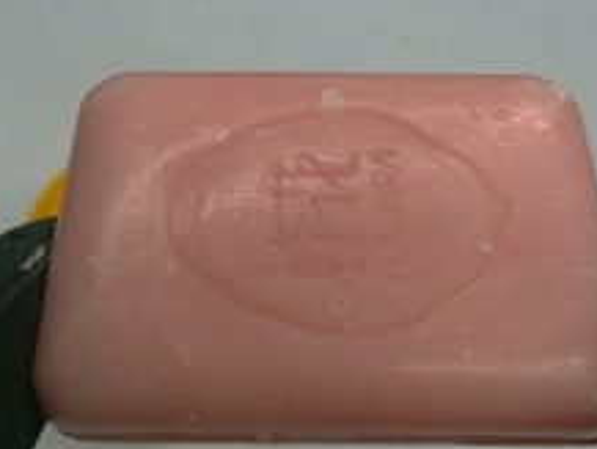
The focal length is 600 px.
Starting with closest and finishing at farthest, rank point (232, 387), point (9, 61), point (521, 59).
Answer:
1. point (232, 387)
2. point (9, 61)
3. point (521, 59)

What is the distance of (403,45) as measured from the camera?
321 mm

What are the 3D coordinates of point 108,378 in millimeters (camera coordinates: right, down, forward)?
(-22, 18, 69)

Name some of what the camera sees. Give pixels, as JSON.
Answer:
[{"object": "orange dish", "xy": [48, 196]}]

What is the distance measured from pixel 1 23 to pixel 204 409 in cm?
28.7

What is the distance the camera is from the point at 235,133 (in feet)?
0.266

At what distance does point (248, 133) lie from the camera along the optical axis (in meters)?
0.081

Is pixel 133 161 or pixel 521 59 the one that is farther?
pixel 521 59

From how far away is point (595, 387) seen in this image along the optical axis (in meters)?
0.072

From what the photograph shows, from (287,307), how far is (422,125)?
3.2 centimetres

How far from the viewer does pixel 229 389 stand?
70 mm

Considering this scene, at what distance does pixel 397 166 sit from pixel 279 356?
0.030m

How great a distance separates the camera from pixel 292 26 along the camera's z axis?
0.316 metres

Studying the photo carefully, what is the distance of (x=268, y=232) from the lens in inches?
2.99

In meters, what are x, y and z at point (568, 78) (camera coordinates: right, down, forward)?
(0.145, -0.079, 0.327)

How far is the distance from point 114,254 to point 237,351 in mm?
20

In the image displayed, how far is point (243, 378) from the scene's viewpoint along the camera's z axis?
7.0cm

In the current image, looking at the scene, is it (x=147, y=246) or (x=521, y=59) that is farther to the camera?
(x=521, y=59)
